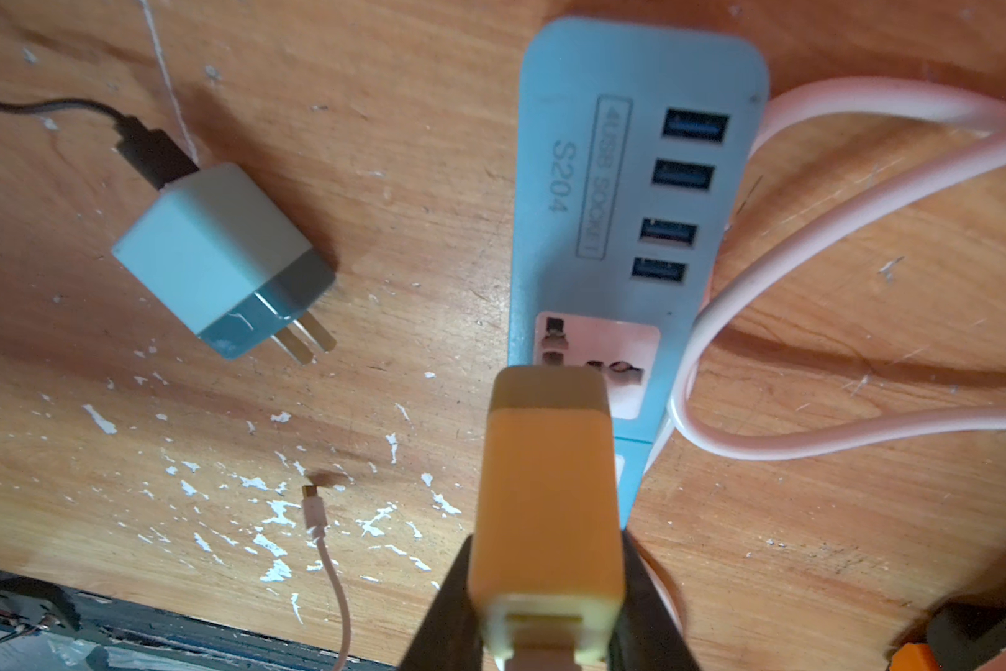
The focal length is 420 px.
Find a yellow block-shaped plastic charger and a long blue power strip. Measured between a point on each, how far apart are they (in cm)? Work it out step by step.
Yellow block-shaped plastic charger: pixel (545, 561), depth ≈ 7.0 cm
Long blue power strip: pixel (641, 102), depth ≈ 8.4 cm
Gap in the image plane ≈ 8.1 cm
Depth gap = 8.4 - 7.0 = 1.4 cm
Distance = √(gap in the image plane² + depth gap²) = √(8.1² + 1.4²) = 8.2 cm
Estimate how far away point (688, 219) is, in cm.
9.6
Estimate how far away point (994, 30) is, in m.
0.097
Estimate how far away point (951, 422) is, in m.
0.142
